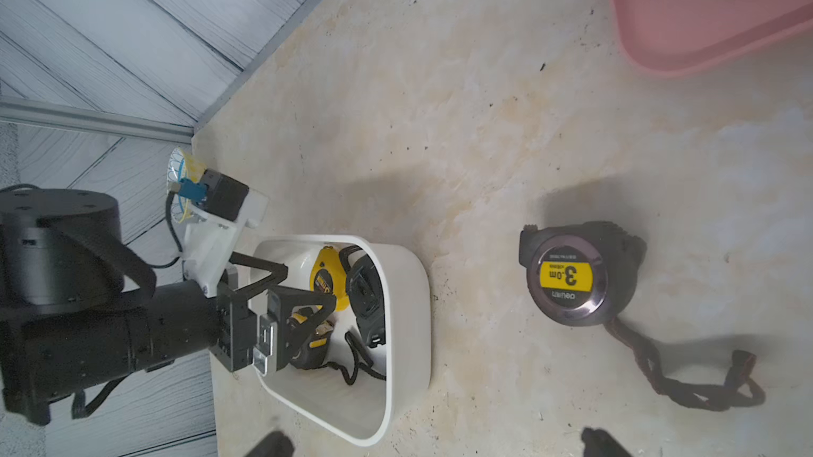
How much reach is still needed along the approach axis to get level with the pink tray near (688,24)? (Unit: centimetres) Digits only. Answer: 16.6
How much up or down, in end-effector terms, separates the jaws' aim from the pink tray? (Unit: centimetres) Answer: up by 9.6
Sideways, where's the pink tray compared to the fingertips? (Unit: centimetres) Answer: right by 13.7
